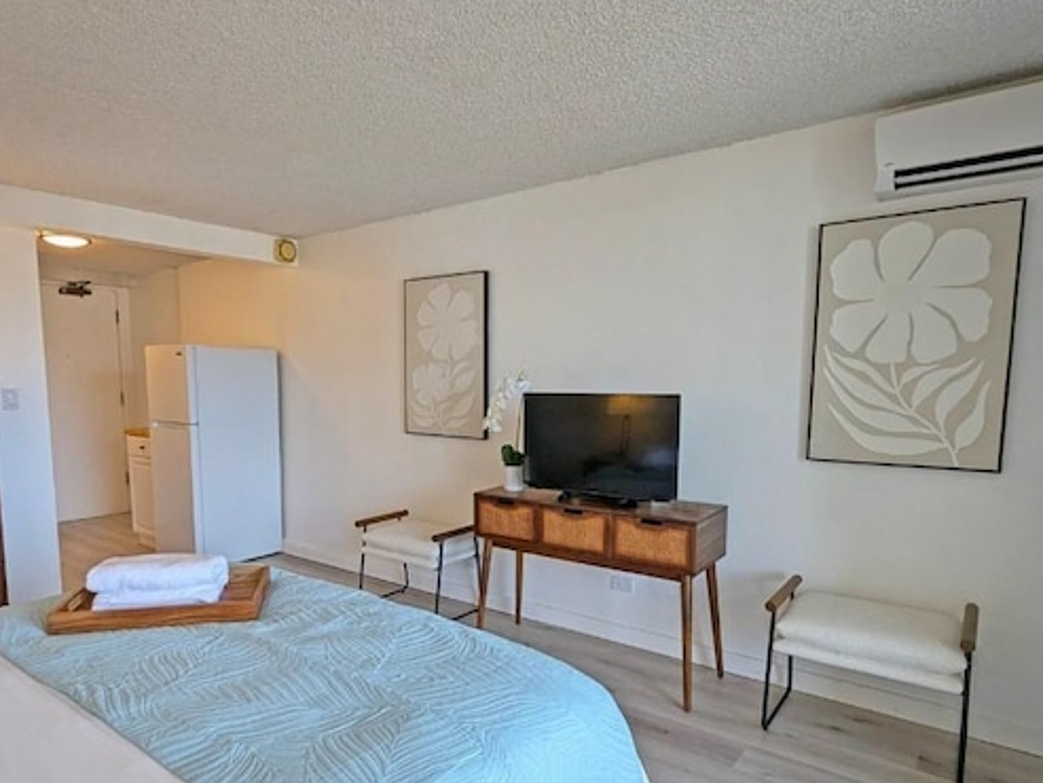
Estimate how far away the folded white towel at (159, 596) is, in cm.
185.8
